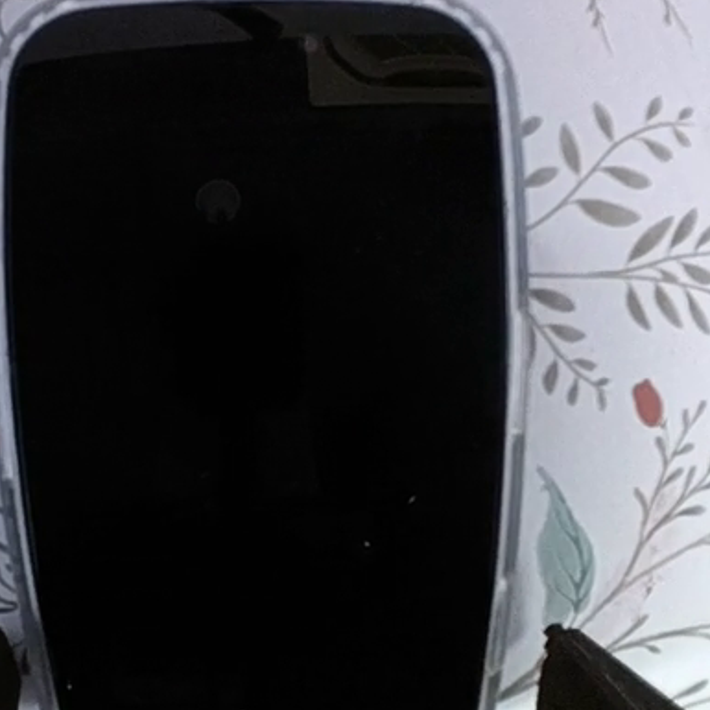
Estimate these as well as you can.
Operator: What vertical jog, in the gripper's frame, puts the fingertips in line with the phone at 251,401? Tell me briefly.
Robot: The gripper should go 45 millimetres up.
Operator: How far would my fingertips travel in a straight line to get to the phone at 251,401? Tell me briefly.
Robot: Estimated at 47 millimetres.
